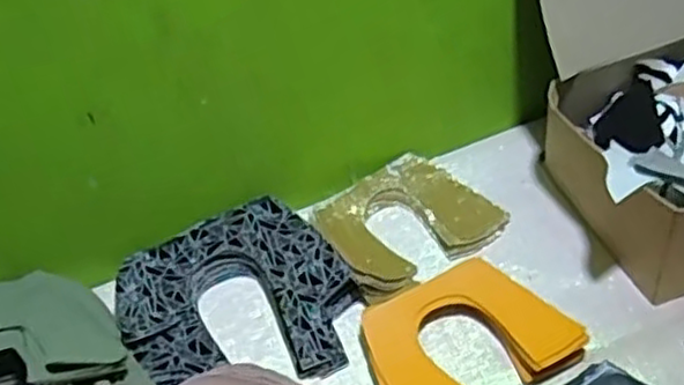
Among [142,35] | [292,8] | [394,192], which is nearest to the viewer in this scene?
[142,35]

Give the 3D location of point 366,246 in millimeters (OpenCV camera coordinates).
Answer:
(23, 49, 727)

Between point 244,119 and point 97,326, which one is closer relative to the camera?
point 97,326

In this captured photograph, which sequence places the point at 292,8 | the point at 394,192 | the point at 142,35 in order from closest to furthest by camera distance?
the point at 142,35 < the point at 292,8 < the point at 394,192

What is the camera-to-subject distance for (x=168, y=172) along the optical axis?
0.719 metres

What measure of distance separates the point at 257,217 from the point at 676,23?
0.424 metres

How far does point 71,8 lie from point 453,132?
0.384 metres

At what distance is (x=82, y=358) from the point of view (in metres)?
0.602

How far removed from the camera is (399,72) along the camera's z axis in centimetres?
77.2

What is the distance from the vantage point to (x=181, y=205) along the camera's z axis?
753 millimetres

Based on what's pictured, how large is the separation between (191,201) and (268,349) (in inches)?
6.54

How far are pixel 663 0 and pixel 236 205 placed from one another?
17.05 inches

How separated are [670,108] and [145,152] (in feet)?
1.533

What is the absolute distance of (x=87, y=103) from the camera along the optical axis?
63.5 cm

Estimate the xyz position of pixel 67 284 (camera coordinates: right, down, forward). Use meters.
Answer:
(-0.222, 0.076, 0.670)

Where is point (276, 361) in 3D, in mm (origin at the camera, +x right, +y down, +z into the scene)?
(-54, 139, 663)

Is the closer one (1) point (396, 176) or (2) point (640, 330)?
(2) point (640, 330)

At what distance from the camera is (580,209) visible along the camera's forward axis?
721mm

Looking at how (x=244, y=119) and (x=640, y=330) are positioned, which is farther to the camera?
(x=244, y=119)

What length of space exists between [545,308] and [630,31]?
0.890ft

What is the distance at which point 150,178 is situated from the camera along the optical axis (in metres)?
0.713

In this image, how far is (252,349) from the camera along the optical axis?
673 mm

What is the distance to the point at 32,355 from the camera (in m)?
0.613
